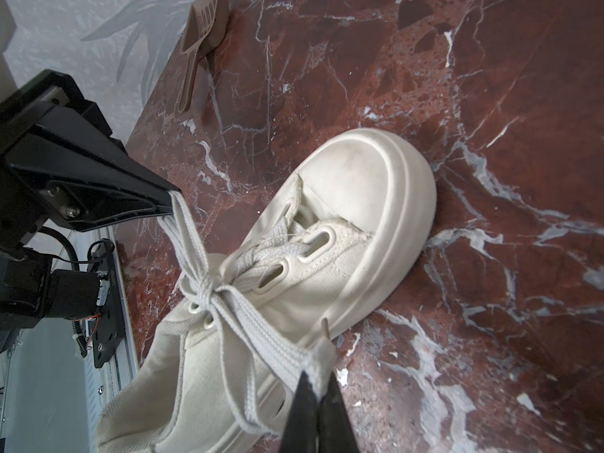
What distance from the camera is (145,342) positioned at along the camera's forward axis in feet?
1.12

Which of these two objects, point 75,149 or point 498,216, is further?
point 75,149

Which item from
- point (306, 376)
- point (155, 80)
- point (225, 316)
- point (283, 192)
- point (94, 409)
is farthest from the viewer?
point (155, 80)

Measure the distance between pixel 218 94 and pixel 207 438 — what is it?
13.90 inches

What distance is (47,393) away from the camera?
50.8 cm

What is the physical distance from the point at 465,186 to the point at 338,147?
77 mm

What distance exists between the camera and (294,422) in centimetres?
6.9

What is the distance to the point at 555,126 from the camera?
13.3 centimetres

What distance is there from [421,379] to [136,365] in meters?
0.34

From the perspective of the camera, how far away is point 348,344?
0.18 meters

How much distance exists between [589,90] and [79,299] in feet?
1.80

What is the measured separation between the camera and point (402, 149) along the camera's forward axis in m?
0.14

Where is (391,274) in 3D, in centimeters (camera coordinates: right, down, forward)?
(4.9, 2.5, 14.8)

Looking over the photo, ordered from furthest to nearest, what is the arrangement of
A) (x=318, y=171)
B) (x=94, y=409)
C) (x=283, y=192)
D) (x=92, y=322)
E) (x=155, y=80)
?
(x=155, y=80)
(x=92, y=322)
(x=94, y=409)
(x=283, y=192)
(x=318, y=171)

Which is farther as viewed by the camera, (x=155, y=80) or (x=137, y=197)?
(x=155, y=80)

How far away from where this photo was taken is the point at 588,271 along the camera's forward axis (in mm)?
114

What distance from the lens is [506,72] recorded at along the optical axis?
15.3cm

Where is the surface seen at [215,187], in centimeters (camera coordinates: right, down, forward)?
(-9.9, -4.2, 32.0)

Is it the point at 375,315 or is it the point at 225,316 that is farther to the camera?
the point at 375,315

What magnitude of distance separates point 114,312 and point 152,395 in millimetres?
270

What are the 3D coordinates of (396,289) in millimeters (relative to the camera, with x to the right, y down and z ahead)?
(59, 36, 165)

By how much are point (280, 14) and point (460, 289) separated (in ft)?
1.10

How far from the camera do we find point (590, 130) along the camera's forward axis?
124 millimetres
